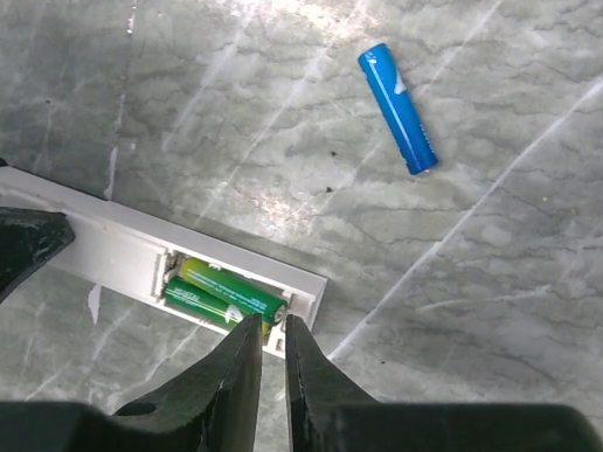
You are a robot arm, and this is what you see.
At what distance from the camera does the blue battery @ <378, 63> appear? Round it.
15 cm
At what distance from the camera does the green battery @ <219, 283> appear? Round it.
17 cm
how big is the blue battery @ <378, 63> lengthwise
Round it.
4 cm
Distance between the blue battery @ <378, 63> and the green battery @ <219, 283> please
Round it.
9 cm
